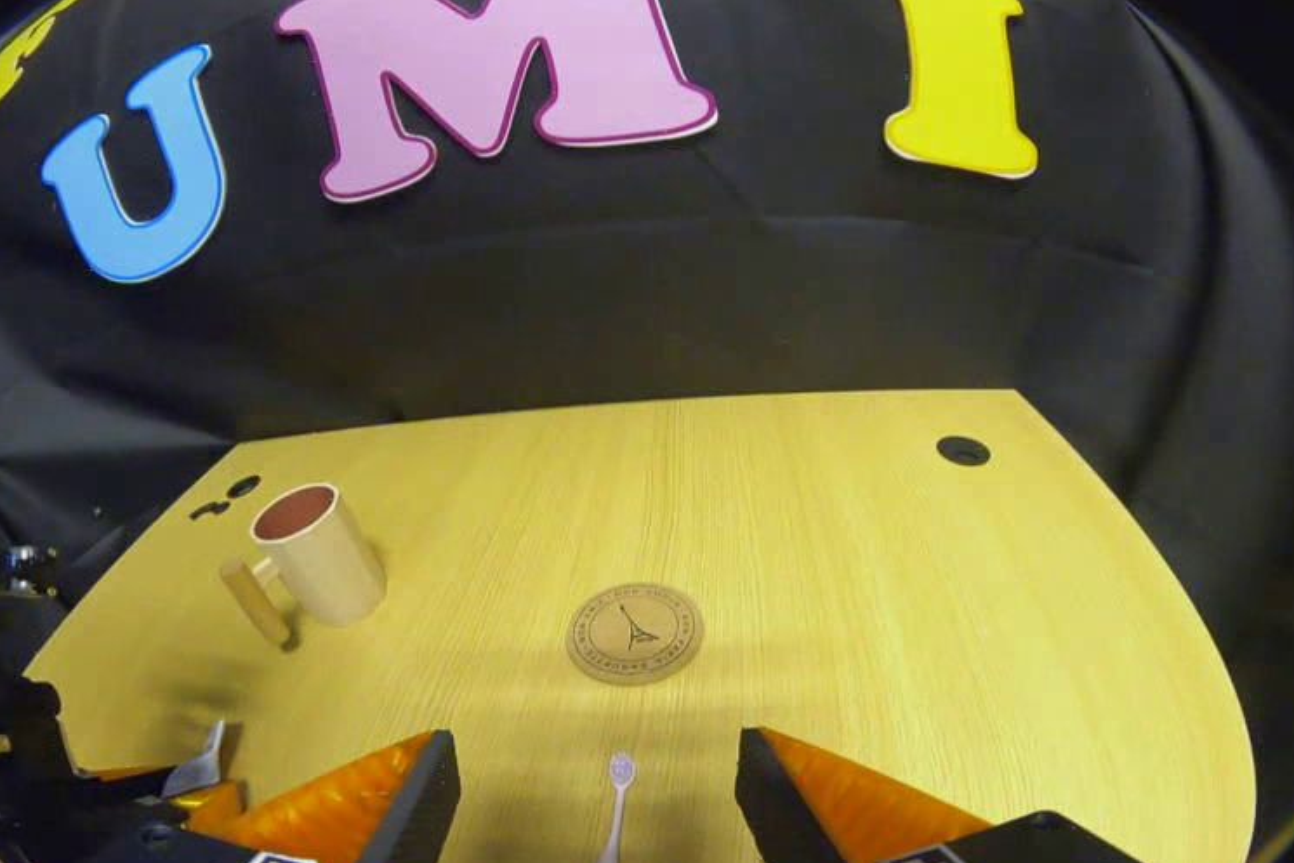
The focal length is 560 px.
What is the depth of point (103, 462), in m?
0.70
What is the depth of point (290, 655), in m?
0.37
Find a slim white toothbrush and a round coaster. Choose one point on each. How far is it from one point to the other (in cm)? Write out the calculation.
Slim white toothbrush: at (619, 764), depth: about 26.6 cm
Round coaster: at (634, 629), depth: about 34.4 cm
Gap across the image: about 6.7 cm
Depth gap = 34.4 - 26.6 = 7.8 cm
Total distance = sqrt(gap across the image^2 + depth gap^2) = sqrt(6.7^2 + 7.8^2) = 10.3 cm
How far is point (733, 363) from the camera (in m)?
0.56
